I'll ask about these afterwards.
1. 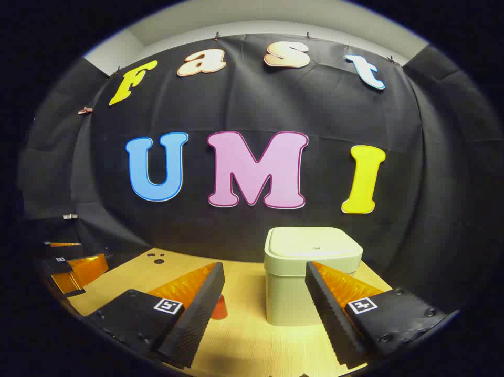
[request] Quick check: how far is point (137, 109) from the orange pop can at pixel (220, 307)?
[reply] Approx. 881 mm.
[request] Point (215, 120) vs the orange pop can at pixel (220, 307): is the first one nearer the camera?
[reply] No.
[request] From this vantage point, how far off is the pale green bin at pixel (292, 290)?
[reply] Approx. 266 mm.
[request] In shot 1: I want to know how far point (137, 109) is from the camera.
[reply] Approx. 536 mm.
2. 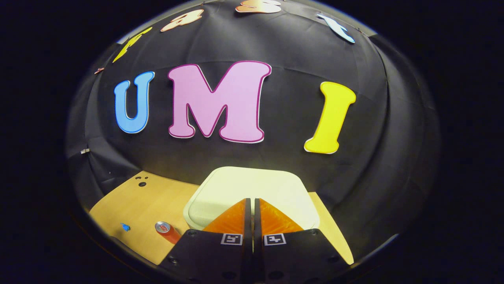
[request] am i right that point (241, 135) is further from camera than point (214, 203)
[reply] Yes.
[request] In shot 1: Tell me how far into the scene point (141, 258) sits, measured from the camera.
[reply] Approx. 654 mm.
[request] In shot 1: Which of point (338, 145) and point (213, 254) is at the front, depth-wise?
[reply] Point (338, 145).
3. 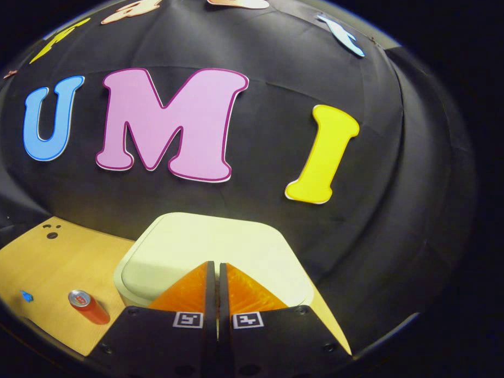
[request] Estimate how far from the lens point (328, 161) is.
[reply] Approx. 438 mm.
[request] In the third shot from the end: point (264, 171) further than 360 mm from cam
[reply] Yes.
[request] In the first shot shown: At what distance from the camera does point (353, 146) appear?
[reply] Approx. 520 mm.
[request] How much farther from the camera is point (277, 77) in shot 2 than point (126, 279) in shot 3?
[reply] 219 mm.
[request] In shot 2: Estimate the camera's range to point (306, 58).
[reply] Approx. 285 mm.
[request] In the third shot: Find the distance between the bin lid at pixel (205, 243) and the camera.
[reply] Approx. 213 mm.
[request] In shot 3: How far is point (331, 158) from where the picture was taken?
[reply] Approx. 436 mm.
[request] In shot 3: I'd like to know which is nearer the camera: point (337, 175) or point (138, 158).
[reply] Point (138, 158).
